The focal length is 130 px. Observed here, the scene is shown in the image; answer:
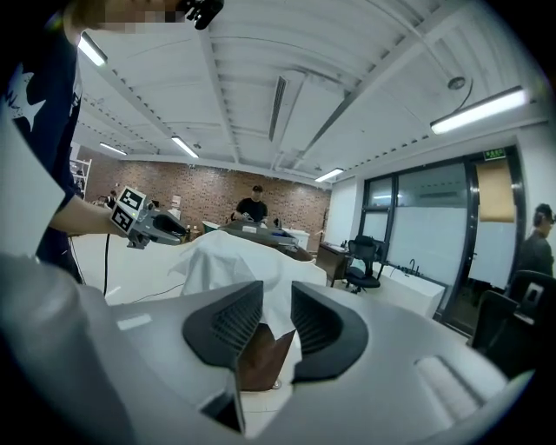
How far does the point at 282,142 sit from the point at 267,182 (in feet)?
6.54

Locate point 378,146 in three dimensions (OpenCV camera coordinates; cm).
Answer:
(202.3, -142.5, 209.3)

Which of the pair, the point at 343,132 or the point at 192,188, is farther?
the point at 192,188

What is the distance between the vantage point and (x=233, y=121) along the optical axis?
213.3cm

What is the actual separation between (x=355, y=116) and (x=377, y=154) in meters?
1.33

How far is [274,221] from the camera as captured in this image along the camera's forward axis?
354.9cm

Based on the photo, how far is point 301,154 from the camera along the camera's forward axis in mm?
3040

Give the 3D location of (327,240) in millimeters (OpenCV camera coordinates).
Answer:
(1683, 814, 4282)

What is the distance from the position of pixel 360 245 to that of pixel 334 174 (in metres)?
1.83

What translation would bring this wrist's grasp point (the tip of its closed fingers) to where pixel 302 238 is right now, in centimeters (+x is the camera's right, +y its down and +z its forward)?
(75.3, 63.2, 388.4)

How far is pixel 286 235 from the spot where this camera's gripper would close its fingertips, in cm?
87.7

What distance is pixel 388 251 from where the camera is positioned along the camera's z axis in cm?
234.5

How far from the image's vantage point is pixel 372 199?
10.093ft

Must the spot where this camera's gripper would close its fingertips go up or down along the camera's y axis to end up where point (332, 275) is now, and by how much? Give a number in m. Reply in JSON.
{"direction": "down", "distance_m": 1.058}

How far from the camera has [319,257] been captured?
282.4 centimetres

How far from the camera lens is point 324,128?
73.19 inches

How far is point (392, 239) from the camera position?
2.32 m

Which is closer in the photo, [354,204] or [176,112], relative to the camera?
[176,112]

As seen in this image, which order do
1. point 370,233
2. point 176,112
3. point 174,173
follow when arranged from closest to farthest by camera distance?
point 176,112, point 370,233, point 174,173

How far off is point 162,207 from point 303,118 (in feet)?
15.08

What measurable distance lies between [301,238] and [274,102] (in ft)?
11.41

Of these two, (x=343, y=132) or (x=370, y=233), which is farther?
(x=370, y=233)

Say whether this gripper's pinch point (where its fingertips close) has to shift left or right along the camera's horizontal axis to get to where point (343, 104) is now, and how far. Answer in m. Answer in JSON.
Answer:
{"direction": "right", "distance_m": 0.873}

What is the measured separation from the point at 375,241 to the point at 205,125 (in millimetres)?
4675

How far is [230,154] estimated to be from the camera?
3.57 meters

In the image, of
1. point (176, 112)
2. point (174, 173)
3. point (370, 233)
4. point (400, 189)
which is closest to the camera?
point (176, 112)

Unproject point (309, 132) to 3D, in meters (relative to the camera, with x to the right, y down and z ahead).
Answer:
(0.484, -1.314, 1.817)
